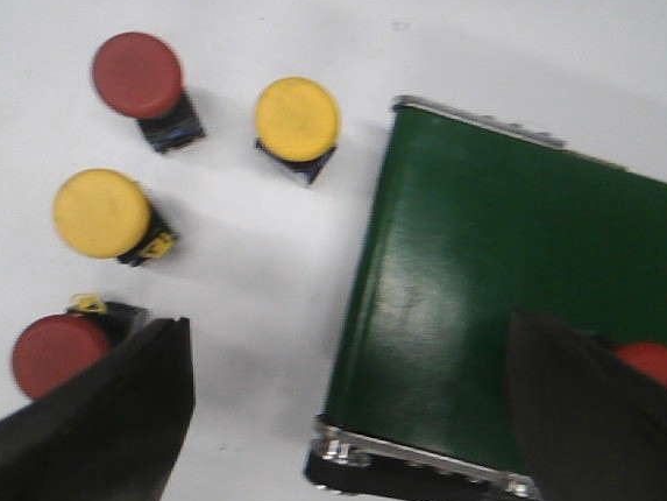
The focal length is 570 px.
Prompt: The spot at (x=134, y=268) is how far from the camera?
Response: 315 mm.

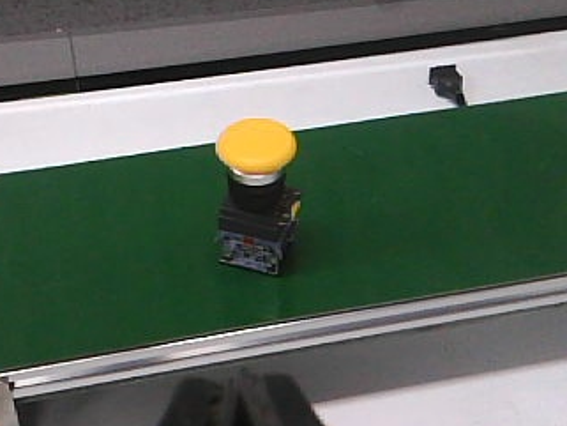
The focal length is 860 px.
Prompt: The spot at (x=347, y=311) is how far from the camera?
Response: 429 mm.

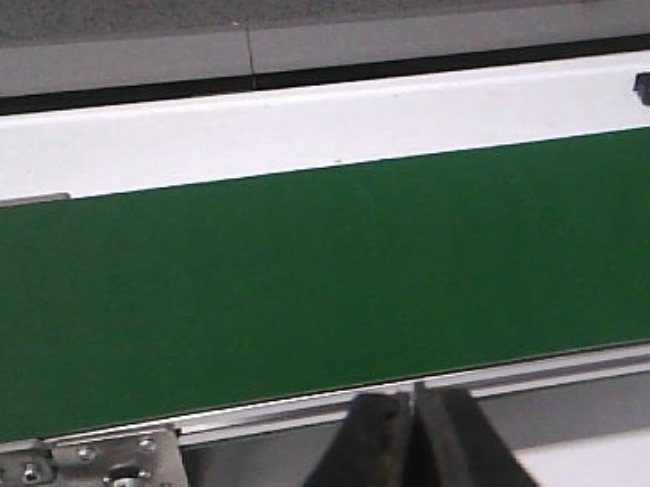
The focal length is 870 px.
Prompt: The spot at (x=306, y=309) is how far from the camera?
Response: 409 mm.

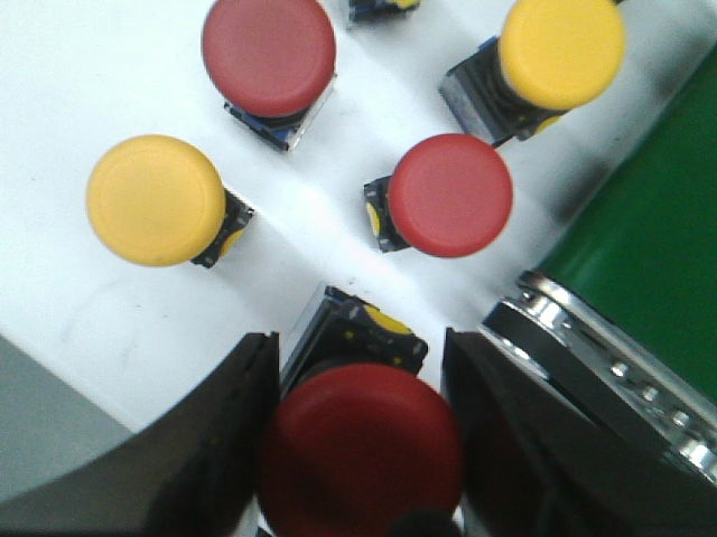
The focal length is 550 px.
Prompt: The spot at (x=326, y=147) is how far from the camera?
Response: 237 mm.

